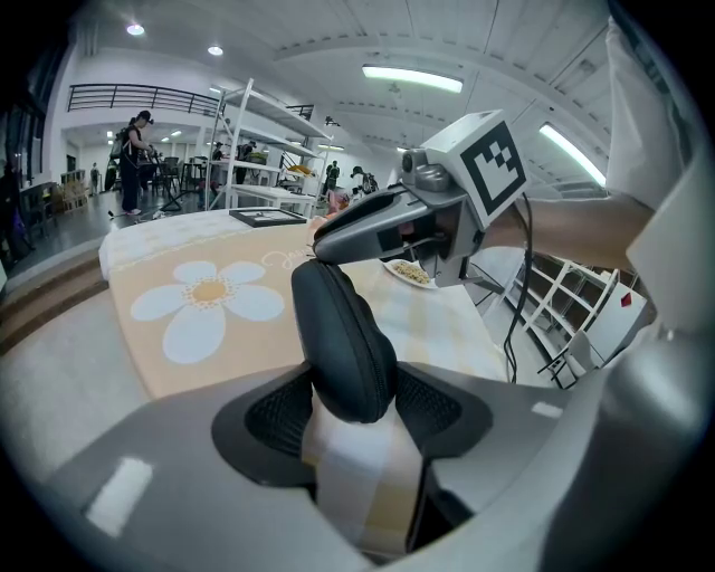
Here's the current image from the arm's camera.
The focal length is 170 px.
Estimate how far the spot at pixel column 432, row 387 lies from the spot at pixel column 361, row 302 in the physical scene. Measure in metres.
0.062 m
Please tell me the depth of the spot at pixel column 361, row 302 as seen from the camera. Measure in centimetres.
10.5 cm
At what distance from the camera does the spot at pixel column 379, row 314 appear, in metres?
0.230 m
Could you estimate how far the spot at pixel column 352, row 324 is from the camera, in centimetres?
9.3 cm
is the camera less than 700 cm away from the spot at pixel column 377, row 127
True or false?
true
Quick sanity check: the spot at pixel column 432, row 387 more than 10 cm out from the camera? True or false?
false
